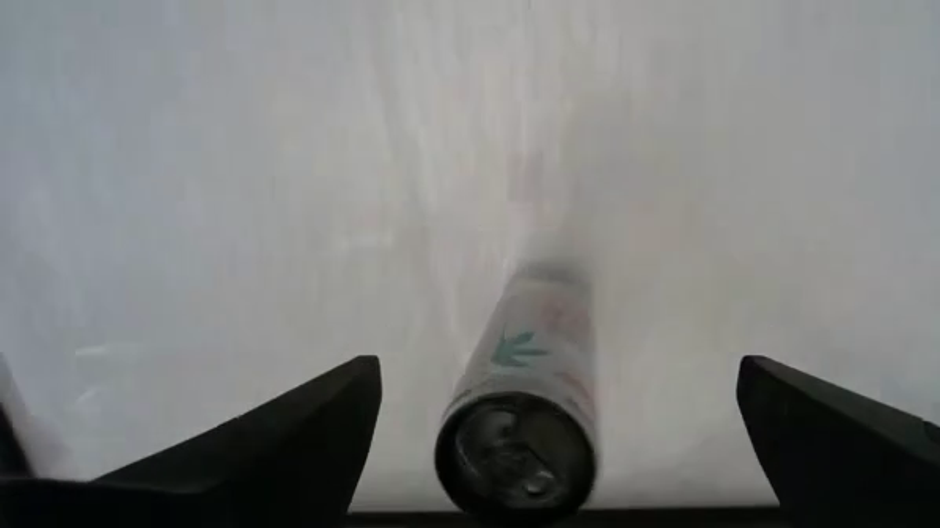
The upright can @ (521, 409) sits 0.051 metres from the gripper's fingertips.
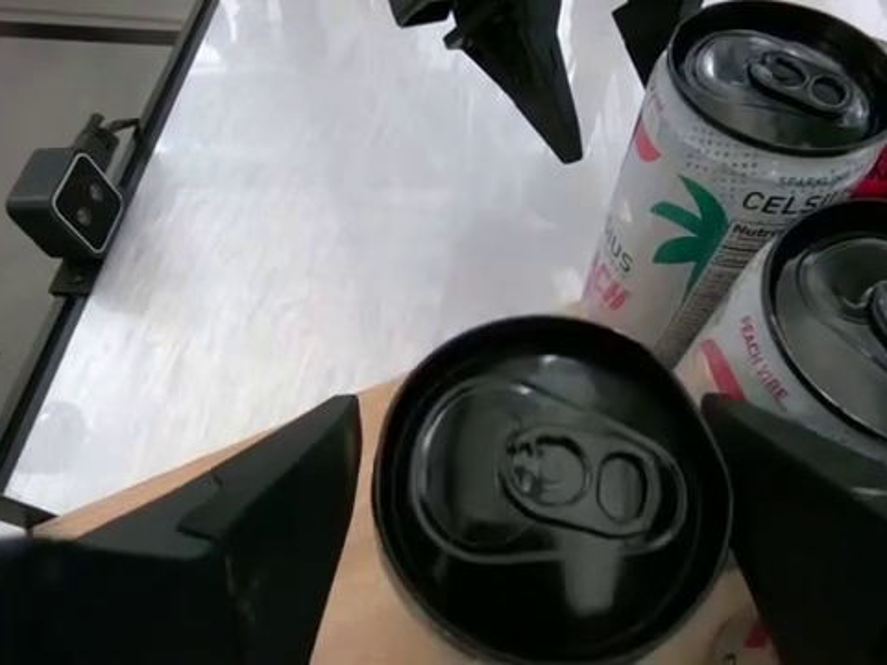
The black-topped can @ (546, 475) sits 0.015 metres from the gripper's fingertips.
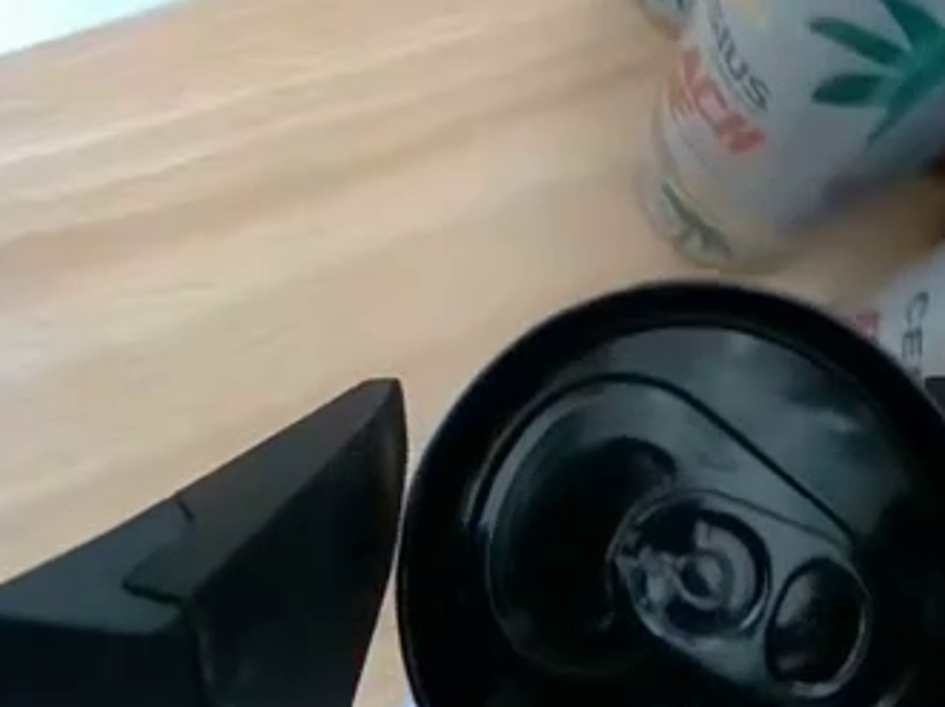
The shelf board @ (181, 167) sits 0.185 metres from the gripper's fingertips.
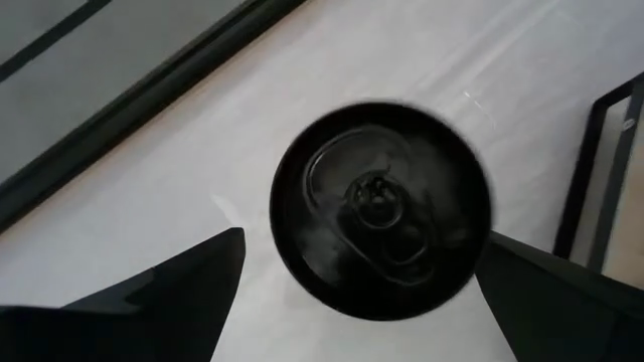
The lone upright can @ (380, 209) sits 0.032 metres from the gripper's fingertips.
